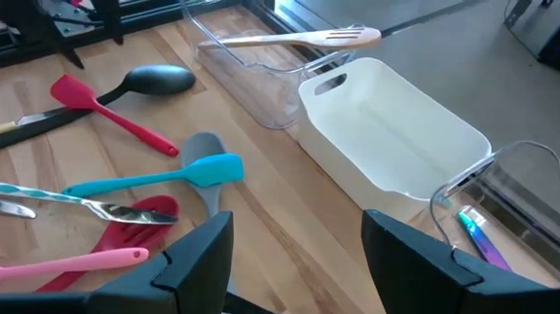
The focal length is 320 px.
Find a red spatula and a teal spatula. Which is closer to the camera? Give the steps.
Red spatula: at (71, 91), depth ≈ 42.0 cm
Teal spatula: at (215, 169), depth ≈ 35.7 cm
Compare the depths: 35.7 < 42.0
Answer: teal spatula
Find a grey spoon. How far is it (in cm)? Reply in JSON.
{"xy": [203, 146], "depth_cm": 38.6}
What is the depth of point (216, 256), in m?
0.083
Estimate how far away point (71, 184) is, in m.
0.366
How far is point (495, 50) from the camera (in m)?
2.202
